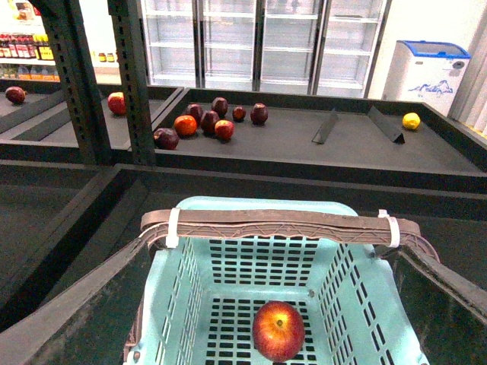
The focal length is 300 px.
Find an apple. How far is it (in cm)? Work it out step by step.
Location: (278, 330)
Edge pixels: (253, 331), (304, 331)
Span in pixels = 304 − 253 = 51 px
Real span ≈ 7.7 cm
Depth = focal length × real span ÷ span in pixels = 300 × 7.7 ÷ 51 = 45.3 cm
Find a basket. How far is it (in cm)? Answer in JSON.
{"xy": [259, 261], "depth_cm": 54.4}
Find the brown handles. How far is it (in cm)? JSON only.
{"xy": [281, 226], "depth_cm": 27.7}
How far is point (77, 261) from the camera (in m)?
0.599
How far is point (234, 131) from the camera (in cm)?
124.3
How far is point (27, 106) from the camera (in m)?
1.358
